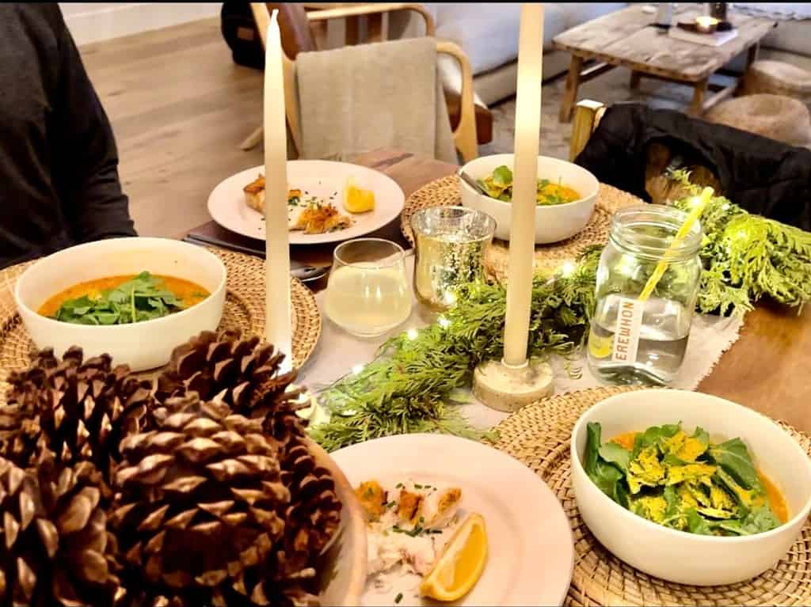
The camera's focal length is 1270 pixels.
which one is more distant the round woven placemat at pixel <500, 248> or the cedar greenery garland at pixel <454, 359>
Answer:
Probably the round woven placemat.
The white taper candle at pixel <276, 200> — real length?
Answer:
My estimate is 29.0 centimeters.
Estimate the distance between the camera and the white dinner plate at pixel <489, 495>.
Answer:
Close to 99.0 centimeters.
